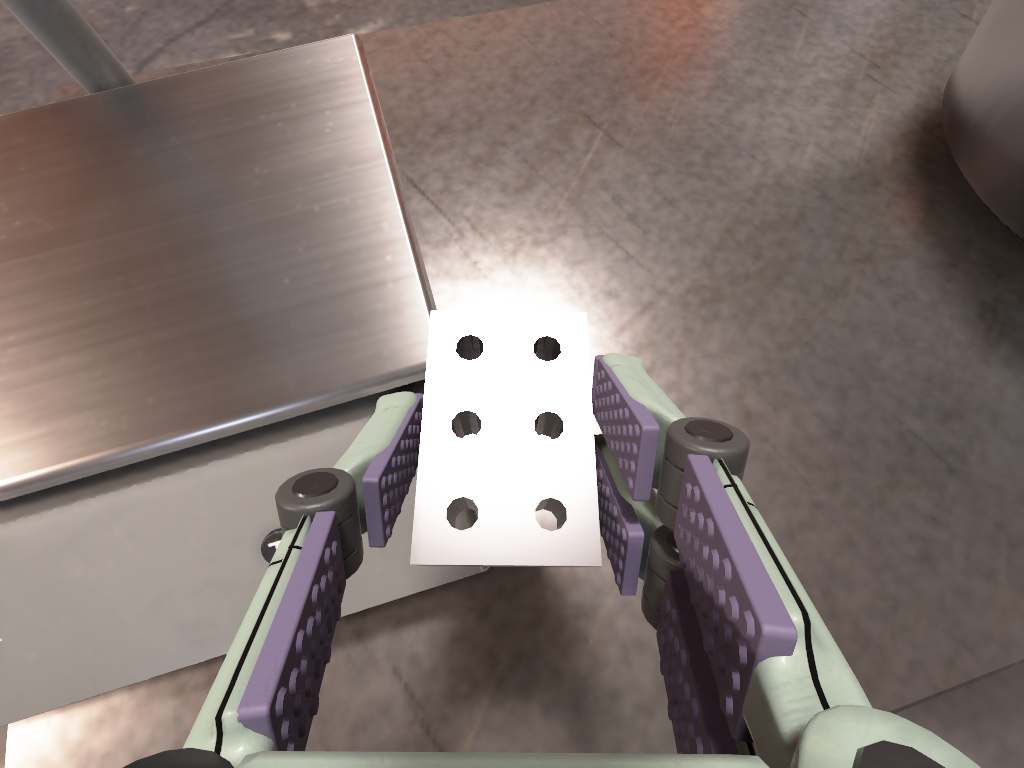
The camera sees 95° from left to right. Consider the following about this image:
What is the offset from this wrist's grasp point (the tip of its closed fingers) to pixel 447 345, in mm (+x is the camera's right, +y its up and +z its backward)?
(-19, 30, -17)

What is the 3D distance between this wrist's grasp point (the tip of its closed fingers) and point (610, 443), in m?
0.029

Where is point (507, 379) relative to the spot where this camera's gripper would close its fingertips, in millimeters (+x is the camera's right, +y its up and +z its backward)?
(0, 19, -13)

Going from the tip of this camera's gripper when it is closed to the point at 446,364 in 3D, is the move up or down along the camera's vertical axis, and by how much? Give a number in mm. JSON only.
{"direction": "up", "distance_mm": 24}

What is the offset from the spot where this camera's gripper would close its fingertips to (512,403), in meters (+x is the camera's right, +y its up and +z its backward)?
(0.001, 0.012, -0.010)

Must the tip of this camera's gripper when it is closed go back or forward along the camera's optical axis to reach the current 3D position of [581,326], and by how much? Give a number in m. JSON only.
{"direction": "forward", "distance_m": 0.020}

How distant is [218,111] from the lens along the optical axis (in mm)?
263

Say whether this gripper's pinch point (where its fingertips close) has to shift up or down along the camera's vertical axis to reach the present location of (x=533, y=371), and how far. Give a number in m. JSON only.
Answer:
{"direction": "up", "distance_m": 0.022}

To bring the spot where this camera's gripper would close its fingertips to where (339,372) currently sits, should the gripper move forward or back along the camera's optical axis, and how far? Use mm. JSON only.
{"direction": "forward", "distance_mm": 76}

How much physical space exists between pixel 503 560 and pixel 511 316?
0.240ft

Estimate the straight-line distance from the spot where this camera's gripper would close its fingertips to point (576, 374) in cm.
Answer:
3.3

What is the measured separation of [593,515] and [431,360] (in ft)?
0.215

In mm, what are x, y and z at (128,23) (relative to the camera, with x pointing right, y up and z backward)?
(-1305, 1227, -1603)

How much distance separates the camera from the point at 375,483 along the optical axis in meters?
0.098

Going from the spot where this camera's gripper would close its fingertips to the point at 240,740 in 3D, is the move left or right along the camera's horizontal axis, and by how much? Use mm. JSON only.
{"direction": "left", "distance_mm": 29}

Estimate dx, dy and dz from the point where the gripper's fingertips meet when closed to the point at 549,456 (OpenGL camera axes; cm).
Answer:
(1.2, -0.3, -0.4)

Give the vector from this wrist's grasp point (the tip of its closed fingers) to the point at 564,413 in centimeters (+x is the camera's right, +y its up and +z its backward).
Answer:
(1.7, 0.9, -0.9)

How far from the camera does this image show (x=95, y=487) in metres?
0.211

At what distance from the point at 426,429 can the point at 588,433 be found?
1.85 inches

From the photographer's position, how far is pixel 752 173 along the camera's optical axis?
1.271 ft
